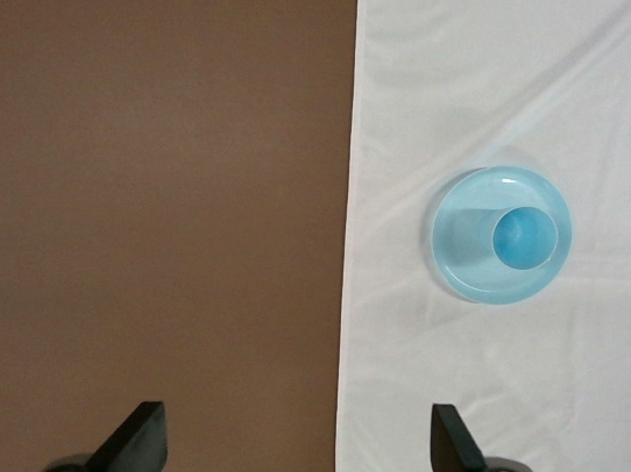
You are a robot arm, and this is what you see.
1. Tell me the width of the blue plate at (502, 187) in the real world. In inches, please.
7.3 in.
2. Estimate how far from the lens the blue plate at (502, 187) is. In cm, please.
59.1 cm.
